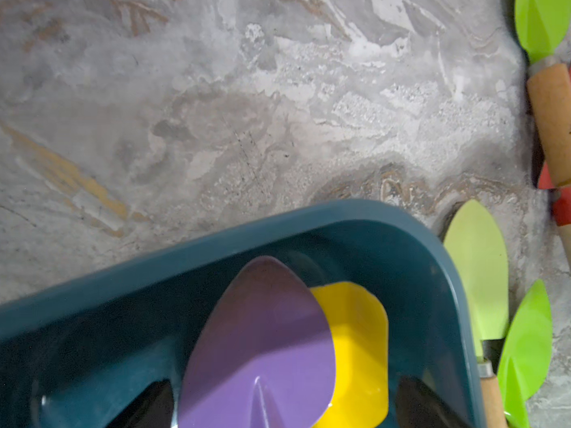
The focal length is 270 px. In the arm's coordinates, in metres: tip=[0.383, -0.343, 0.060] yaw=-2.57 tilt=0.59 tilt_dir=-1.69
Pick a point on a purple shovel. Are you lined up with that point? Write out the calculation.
Purple shovel: pixel (257, 387)
Going straight down, the gripper lands at: (269, 367)
Offset right in the image ≈ -0.004 m
Offset up in the image ≈ -0.008 m
Image right, in the arm's axes = (cos(yaw), sin(yaw)) = (cos(-2.57), sin(-2.57)) = (-0.841, -0.541)
Image up, in the arm's axes = (-sin(yaw), cos(yaw)) = (0.541, -0.841)
Move = offset right · image right + offset up · image up = -0.004 · (-0.841, -0.541) + (-0.008) · (0.541, -0.841) = (-0.001, 0.009) m
Target = tip + move = (0.383, -0.343) + (-0.001, 0.009) = (0.382, -0.334) m
Length of the move = √((-0.001)² + 0.009²) = 0.009 m
Lined up (within 0.02 m)? 0.009 < 0.02, so yes
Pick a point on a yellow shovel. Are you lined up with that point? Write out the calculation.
Yellow shovel: pixel (355, 312)
Going straight down, the gripper lands at: (269, 367)
Offset right in the image ≈ 0.034 m
Offset up in the image ≈ 0.020 m
Image right, in the arm's axes = (cos(yaw), sin(yaw)) = (cos(-2.57), sin(-2.57)) = (-0.841, -0.541)
Image up, in the arm's axes = (-sin(yaw), cos(yaw)) = (0.541, -0.841)
Move = offset right · image right + offset up · image up = 0.034 · (-0.841, -0.541) + 0.020 · (0.541, -0.841) = (-0.018, -0.035) m
Target = tip + move = (0.383, -0.343) + (-0.018, -0.035) = (0.365, -0.378) m
Length of the move = √((-0.018)² + (-0.035)²) = 0.039 m
Lined up (within 0.02 m)? 0.039 ≥ 0.02, so no
